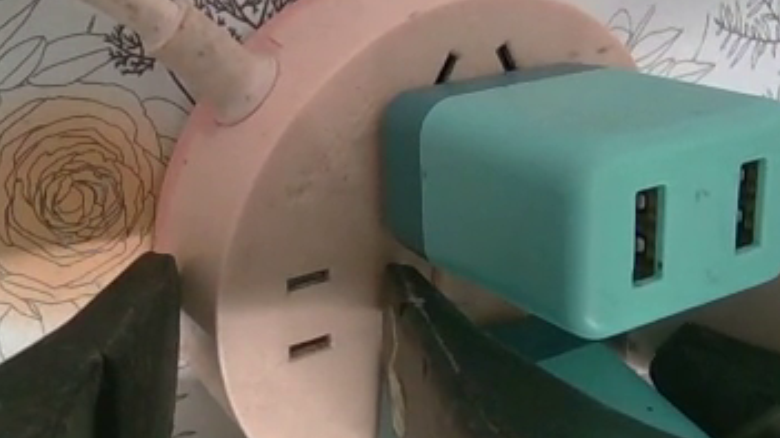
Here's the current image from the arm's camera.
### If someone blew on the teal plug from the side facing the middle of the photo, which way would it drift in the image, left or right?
right

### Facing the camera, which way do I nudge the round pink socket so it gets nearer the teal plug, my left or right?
left

